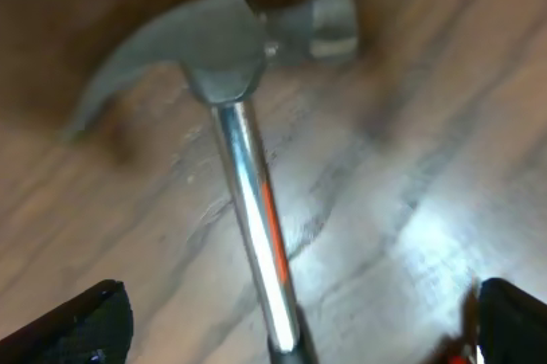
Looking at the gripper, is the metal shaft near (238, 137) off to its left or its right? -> left
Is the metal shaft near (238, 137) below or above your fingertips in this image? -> above
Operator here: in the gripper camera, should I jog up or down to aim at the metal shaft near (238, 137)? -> up
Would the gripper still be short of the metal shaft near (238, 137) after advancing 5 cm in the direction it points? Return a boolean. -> false
